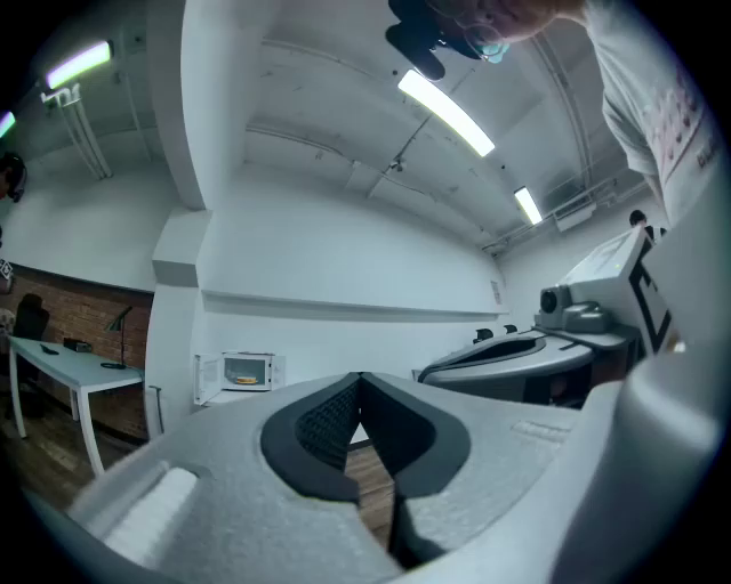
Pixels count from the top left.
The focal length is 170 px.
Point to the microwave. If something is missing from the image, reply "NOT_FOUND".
(248, 372)
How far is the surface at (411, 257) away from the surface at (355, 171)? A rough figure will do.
Estimated: 1.4 m.
